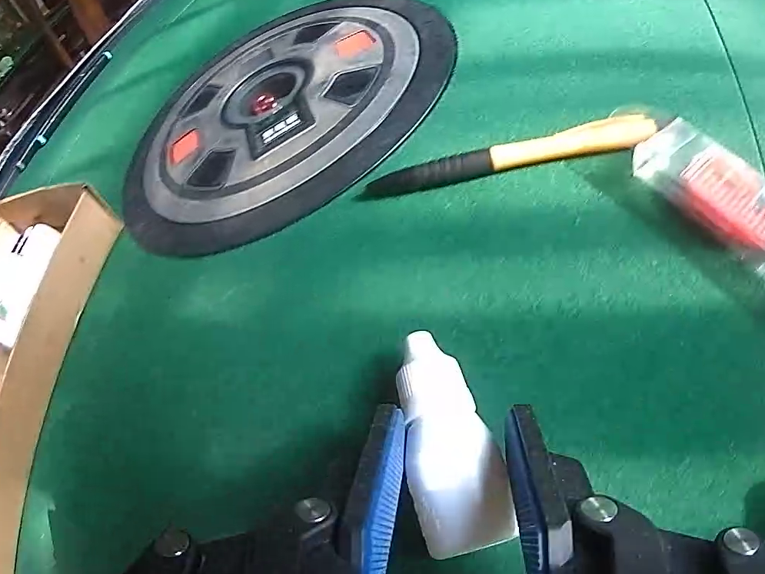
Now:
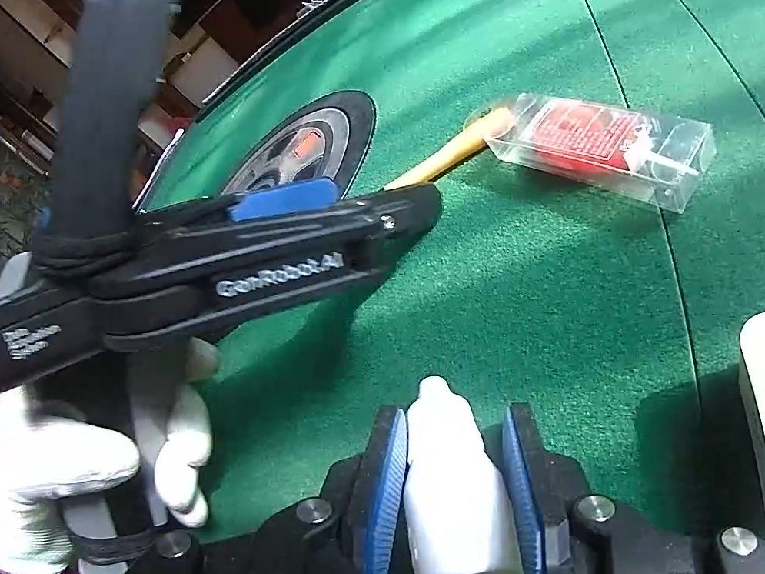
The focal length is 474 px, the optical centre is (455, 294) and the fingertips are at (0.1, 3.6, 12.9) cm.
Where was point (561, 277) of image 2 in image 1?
[693, 340]
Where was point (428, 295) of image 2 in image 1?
[542, 305]
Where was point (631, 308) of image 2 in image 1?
[755, 397]
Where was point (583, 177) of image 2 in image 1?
[728, 241]
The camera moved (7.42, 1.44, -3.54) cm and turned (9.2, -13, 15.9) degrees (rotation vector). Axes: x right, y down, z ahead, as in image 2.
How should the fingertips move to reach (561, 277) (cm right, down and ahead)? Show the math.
Match in image 1: (693, 340)
Lens distortion: too large to triangulate
Depth by eye: about 14.8 cm
Right of the camera = (x - centre x) * depth / focal length = (561 - 455) * 14.8 / 474 = 3.3 cm
Down from the camera = (y - centre y) * depth / focal length = (277 - 294) * 14.8 / 474 = -0.5 cm
From the fingertips = (right, down, depth) - fingertips = (3.3, -0.5, 14.8) - (0.1, 3.6, 12.9) = (3.2, -4.1, 1.9) cm
Would closing now pinch that exact spot? no
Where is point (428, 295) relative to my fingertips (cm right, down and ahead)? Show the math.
Match in image 1: (542, 305)
Lens distortion: small
With the camera's turn undone = (542, 305) rotated by (-9.2, 13, -15.9) degrees = (672, 343)
Parallax in x = 672 - 428 = 244 px
Pixels from centre = 672 - 455 = 217 px
Depth = (focal length * move right - pixels from centre * move ahead) / parallax = (474 * 7.42 - 217 * (-3.54)) / 244 = (3517.08 - (-768.18)) / 244 = 4285.26 / 244 = 17.6 cm
Right of the camera = (x - centre x) * depth / focal length = (428 - 455) * 17.6 / 474 = -1.0 cm
Down from the camera = (y - centre y) * depth / focal length = (295 - 294) * 17.6 / 474 = 0.0 cm
From the fingertips = (right, down, depth) - fingertips = (-1.0, 0.0, 17.6) - (0.1, 3.6, 12.9) = (-1.1, -3.6, 4.7) cm
Would closing now pinch that exact spot? no
